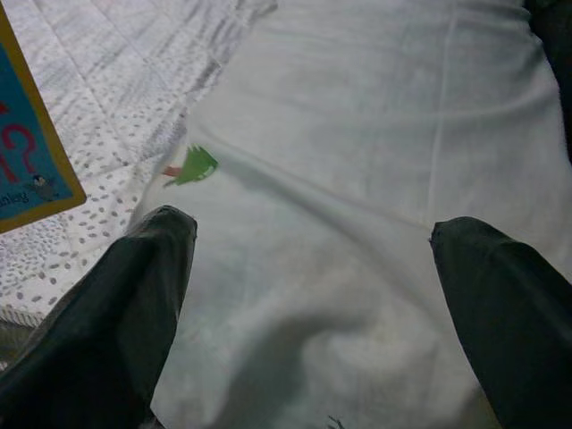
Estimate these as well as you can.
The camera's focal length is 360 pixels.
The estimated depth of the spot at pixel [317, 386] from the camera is 207 millimeters.
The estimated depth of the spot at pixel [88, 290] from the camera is 62 millimeters.
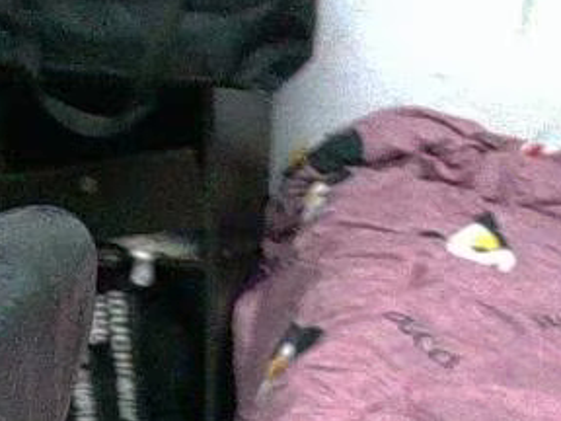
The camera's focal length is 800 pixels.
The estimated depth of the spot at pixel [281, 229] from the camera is 1261 millimeters.
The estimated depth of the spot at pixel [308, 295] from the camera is 930 millimeters.
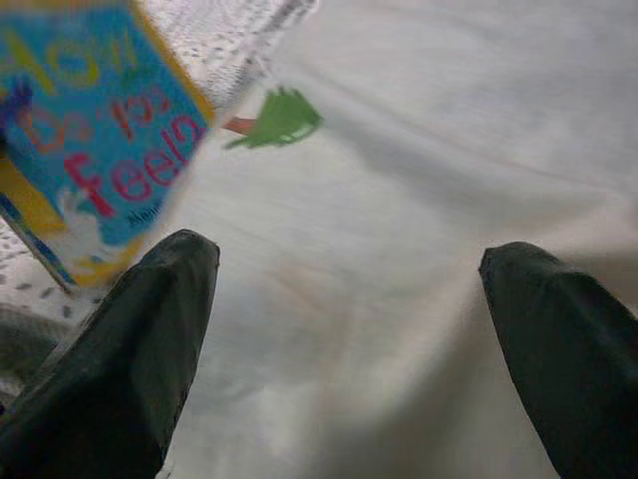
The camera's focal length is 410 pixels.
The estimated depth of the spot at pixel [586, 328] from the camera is 64 millimeters.
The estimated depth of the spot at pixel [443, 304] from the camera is 116 millimeters.
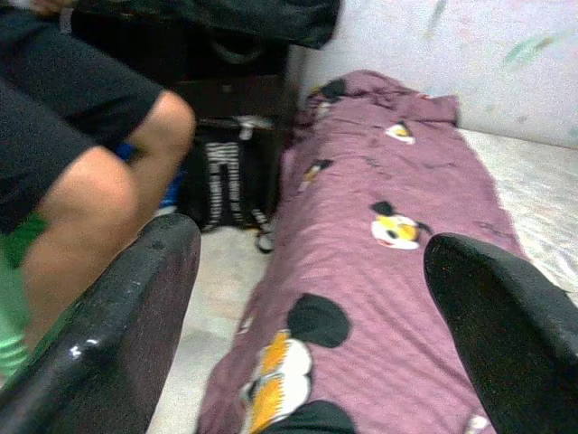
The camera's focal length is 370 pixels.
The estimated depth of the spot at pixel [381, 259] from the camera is 625 millimeters.
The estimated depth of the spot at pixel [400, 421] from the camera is 397 millimeters.
